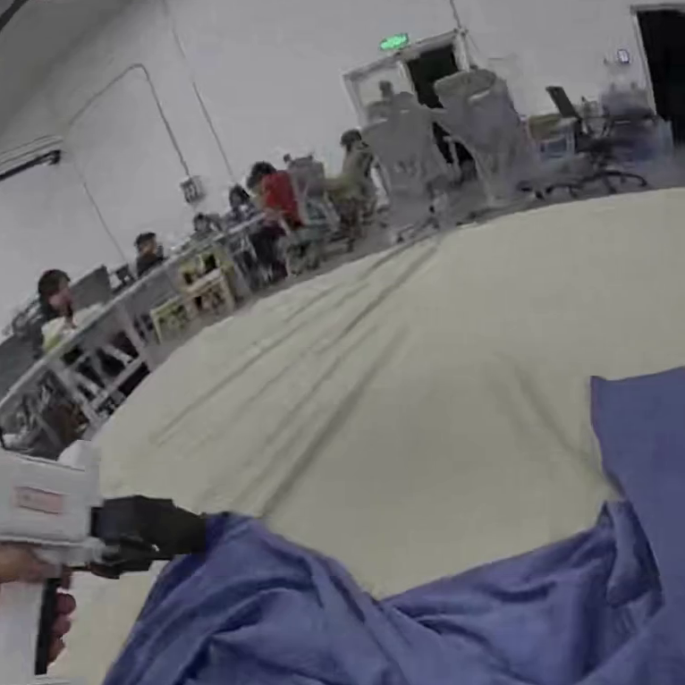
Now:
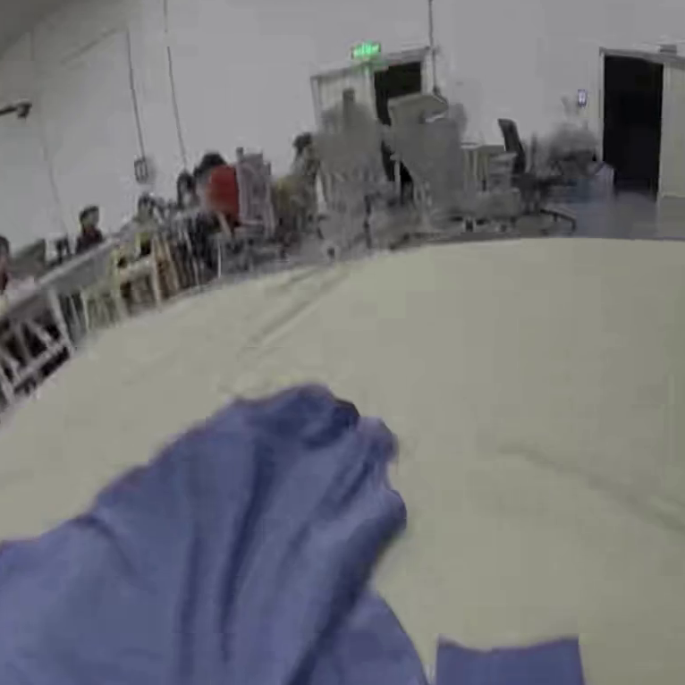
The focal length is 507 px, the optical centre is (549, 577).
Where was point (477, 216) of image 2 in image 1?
[545, 185]
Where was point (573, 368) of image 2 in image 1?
out of view
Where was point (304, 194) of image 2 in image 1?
[361, 188]
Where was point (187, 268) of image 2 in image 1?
[255, 275]
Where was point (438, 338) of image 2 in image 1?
[561, 298]
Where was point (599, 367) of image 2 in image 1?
out of view
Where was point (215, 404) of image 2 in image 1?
[325, 390]
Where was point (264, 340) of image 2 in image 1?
[363, 321]
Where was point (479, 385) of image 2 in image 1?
[626, 341]
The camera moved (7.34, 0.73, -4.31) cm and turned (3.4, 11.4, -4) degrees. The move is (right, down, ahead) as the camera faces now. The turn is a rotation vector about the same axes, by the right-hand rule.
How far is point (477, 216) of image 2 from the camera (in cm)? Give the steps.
Match in image 1: (545, 185)
Lens distortion: too large to triangulate
Depth ≈ 251.3 cm
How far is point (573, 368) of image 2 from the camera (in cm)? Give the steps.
Match in image 1: out of view, so can't triangulate
Depth ≈ 55.8 cm
